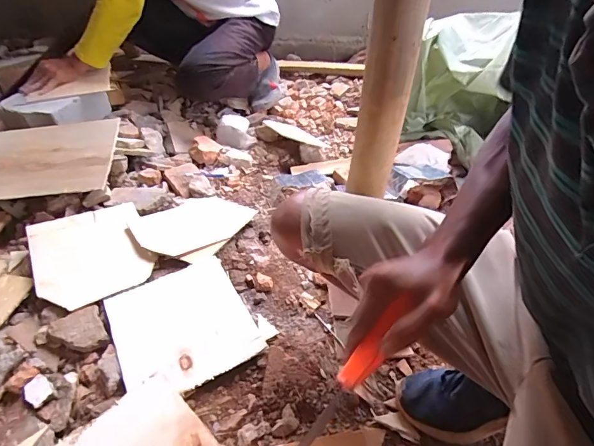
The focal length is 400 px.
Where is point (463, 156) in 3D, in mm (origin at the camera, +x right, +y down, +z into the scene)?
(504, -202, 1263)

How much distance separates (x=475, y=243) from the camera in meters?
0.400

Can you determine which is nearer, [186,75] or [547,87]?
[547,87]

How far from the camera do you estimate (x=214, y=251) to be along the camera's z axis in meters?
0.802

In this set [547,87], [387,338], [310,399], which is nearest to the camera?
[547,87]

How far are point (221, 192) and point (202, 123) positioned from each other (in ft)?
1.270

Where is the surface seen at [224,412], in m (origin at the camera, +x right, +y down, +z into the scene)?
(-0.106, 0.275, 0.581)

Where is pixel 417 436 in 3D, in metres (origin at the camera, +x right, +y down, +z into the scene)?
(0.177, 0.315, 0.607)

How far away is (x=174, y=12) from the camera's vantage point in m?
1.168

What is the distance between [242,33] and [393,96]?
2.667 ft

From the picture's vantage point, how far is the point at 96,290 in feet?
2.314

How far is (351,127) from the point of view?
140.5 cm

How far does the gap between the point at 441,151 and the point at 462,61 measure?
0.252 metres

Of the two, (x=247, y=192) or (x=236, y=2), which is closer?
(x=247, y=192)

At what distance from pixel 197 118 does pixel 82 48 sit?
398 mm

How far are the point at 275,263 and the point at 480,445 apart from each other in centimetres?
45.3

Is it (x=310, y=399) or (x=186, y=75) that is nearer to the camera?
(x=310, y=399)

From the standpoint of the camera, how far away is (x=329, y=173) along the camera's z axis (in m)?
1.184

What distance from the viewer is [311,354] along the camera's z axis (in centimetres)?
67.9

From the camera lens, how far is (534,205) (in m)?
0.299

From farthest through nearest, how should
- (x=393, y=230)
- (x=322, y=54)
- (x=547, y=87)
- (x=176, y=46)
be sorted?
(x=322, y=54), (x=176, y=46), (x=393, y=230), (x=547, y=87)

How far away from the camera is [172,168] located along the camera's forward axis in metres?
1.045

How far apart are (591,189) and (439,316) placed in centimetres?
15.9
